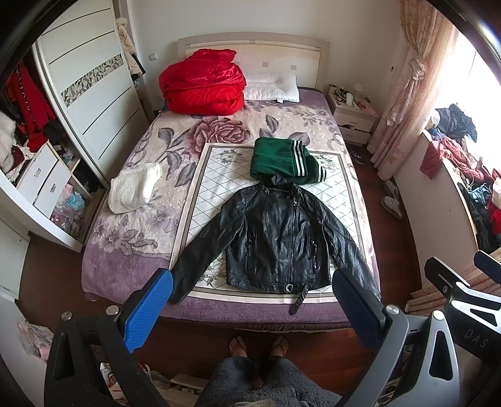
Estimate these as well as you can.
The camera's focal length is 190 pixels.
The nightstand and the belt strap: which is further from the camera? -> the nightstand
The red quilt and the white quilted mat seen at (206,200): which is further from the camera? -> the red quilt
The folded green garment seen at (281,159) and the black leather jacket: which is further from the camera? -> the folded green garment
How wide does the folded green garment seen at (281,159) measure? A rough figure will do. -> 287 mm
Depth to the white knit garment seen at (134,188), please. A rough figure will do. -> 686 mm
